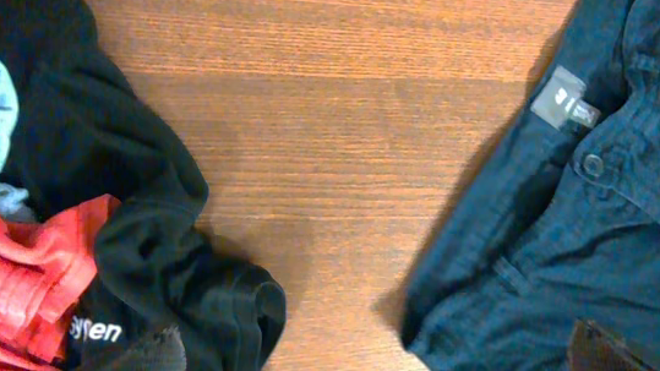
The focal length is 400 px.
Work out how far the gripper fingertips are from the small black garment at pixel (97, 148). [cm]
24 centimeters
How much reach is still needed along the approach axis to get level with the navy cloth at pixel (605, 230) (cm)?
21 centimeters
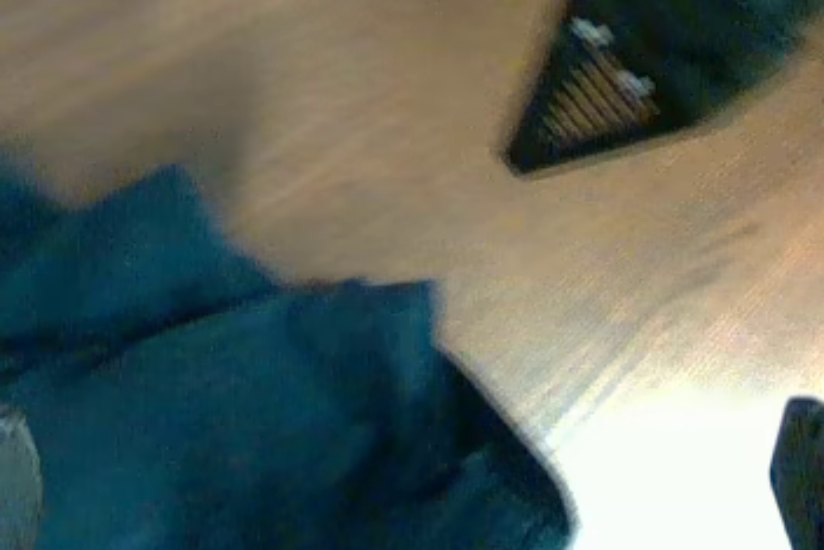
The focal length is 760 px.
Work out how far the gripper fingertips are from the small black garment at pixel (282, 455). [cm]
22 centimeters
